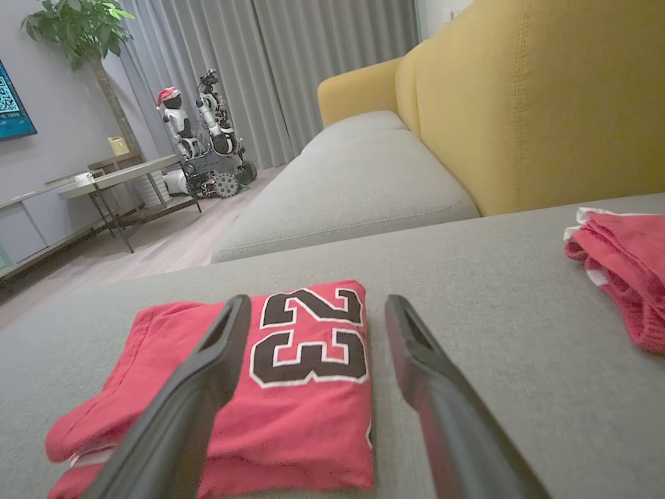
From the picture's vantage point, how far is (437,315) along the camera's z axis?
0.28 meters

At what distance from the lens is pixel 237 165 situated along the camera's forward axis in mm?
3126

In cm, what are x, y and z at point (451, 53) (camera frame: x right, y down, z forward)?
(26.8, -44.3, 81.8)

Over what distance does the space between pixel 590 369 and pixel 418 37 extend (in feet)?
11.90

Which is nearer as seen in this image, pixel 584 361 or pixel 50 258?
pixel 584 361

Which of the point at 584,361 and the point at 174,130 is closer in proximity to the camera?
the point at 584,361

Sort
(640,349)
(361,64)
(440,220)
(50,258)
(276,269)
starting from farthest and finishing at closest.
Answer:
(361,64), (50,258), (440,220), (276,269), (640,349)

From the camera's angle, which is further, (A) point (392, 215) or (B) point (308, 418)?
(A) point (392, 215)

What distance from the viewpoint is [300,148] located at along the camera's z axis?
12.326ft

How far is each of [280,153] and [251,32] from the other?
3.707 ft

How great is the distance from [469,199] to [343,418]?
59.3cm

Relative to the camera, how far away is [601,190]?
21.16 inches

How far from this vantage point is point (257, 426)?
0.618 feet

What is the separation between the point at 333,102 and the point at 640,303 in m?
2.80

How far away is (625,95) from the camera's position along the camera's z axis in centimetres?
48.0

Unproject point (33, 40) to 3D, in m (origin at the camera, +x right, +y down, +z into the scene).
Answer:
(-2.239, -1.577, 2.467)

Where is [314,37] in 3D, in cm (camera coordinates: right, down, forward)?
(-16.9, -197.8, 333.3)

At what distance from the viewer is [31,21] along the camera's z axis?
94.86 inches

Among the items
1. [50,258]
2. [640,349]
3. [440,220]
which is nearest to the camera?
[640,349]

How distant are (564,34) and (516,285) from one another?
386 millimetres

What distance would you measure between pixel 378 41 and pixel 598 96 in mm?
3290

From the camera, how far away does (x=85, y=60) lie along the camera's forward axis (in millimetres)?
2931

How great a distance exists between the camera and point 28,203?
1976mm
